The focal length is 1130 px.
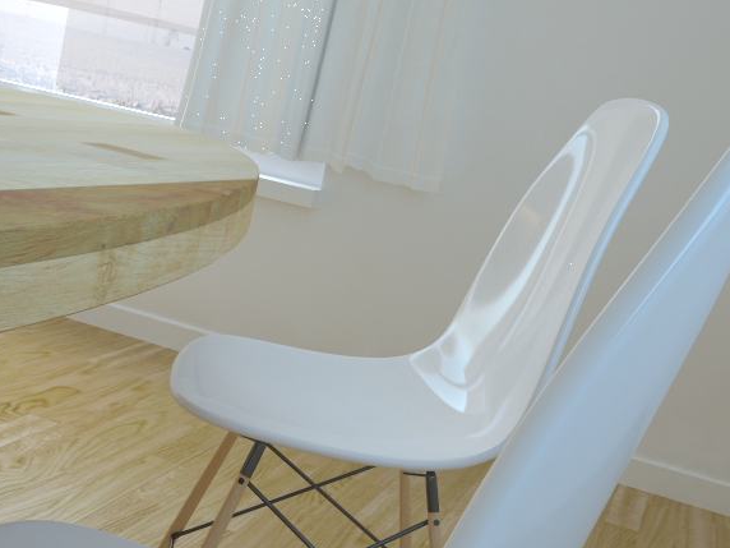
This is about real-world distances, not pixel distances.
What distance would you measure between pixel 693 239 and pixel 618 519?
7.66 ft

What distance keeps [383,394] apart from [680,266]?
1.13 metres

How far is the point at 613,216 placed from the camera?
1228 mm

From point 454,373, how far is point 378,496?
972mm

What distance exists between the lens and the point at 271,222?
3.12m

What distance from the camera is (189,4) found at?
10.6 ft

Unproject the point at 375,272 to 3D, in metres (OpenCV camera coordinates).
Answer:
(0.03, 0.00, 3.04)

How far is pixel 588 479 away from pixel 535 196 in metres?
1.10

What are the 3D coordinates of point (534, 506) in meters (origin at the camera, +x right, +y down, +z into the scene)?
(0.06, 0.08, 0.42)

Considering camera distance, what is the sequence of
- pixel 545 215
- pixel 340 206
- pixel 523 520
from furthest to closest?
pixel 340 206 → pixel 545 215 → pixel 523 520

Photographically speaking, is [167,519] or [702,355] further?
[702,355]

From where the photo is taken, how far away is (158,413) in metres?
2.67

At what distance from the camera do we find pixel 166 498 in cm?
219

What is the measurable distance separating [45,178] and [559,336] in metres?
0.57

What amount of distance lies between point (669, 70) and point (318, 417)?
5.63 feet

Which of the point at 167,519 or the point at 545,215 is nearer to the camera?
the point at 545,215

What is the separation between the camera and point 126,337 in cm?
326

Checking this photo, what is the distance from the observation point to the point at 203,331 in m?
3.21

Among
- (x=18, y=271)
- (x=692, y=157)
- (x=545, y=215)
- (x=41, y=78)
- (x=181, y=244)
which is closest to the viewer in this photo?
(x=18, y=271)

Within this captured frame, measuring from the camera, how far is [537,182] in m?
1.54

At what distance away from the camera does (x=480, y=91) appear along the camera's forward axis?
2.90 meters

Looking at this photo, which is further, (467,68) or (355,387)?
(467,68)

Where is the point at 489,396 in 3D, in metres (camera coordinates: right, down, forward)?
(0.15, 0.15, 1.41)
